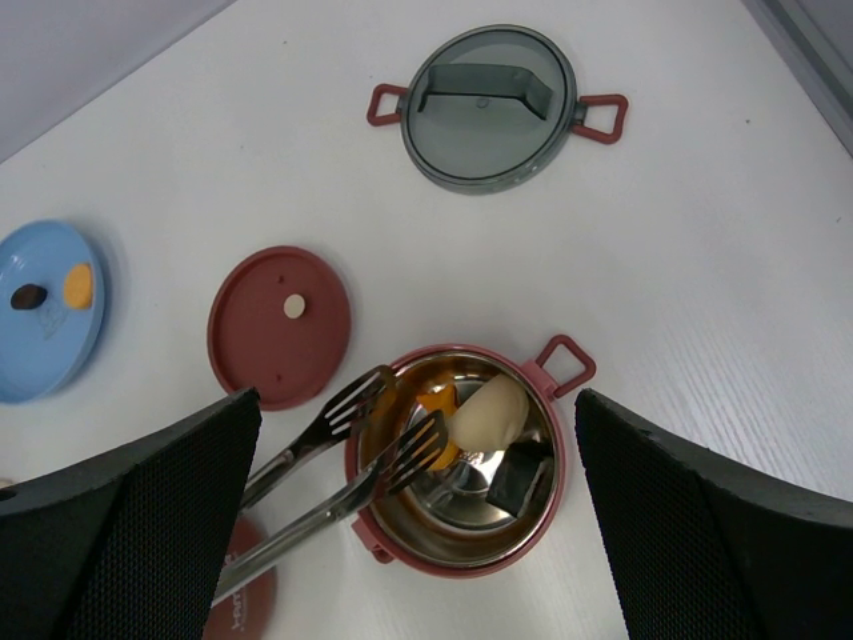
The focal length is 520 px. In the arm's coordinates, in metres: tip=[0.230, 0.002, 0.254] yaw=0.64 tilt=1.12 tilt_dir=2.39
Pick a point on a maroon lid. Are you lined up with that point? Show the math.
Maroon lid: pixel (283, 354)
Where the gripper would land if lowered vertically: (528, 421)
Gap right in the image ~ -0.215 m
Gap up in the image ~ 0.060 m
Image right, in the arm's axes = (cos(yaw), sin(yaw)) = (cos(0.64), sin(0.64)) = (0.802, 0.597)
Image up, in the arm's axes = (-sin(yaw), cos(yaw)) = (-0.597, 0.802)
Move = gap right * image right + gap up * image up = -0.215 * (0.802, 0.597) + 0.060 * (-0.597, 0.802) = (-0.208, -0.080) m
Goal = tip + move = (0.230, 0.002) + (-0.208, -0.080) = (0.022, -0.078) m
Distance to move = sqrt((-0.208)**2 + (-0.080)**2) = 0.223 m
Lined up (within 0.02 m)? 0.223 >= 0.02, so no
